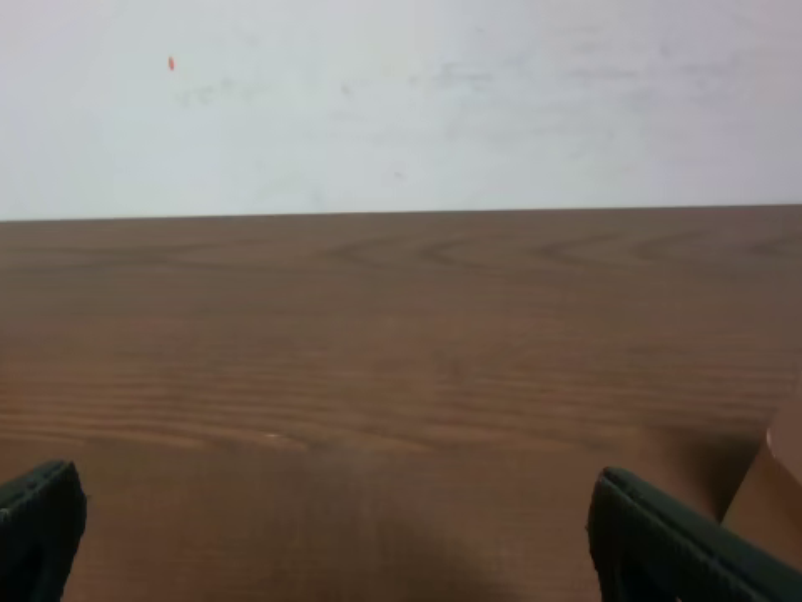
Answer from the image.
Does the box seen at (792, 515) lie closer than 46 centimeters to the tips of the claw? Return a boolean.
true
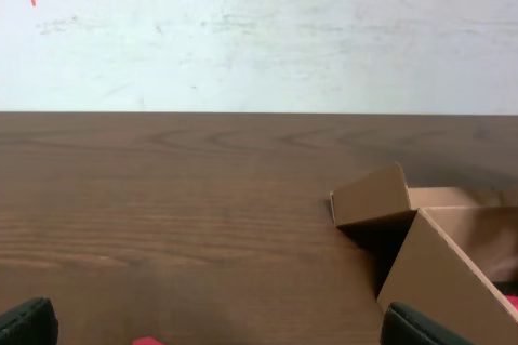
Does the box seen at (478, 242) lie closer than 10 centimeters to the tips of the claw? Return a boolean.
false
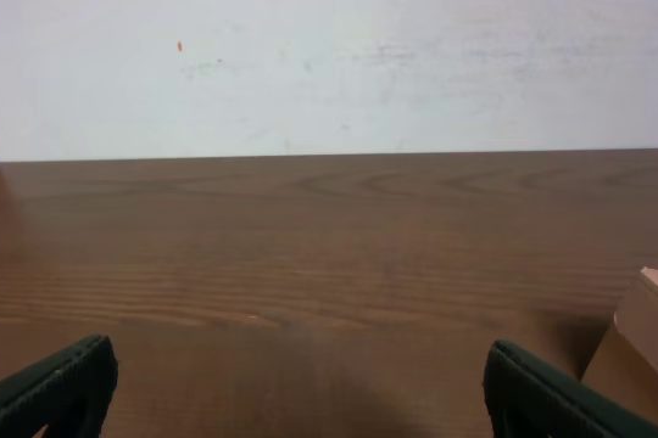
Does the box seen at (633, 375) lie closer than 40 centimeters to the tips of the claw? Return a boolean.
true
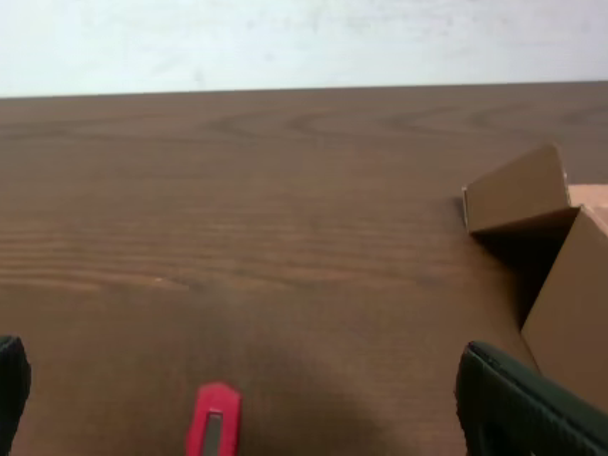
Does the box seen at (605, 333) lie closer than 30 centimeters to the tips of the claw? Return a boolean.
true
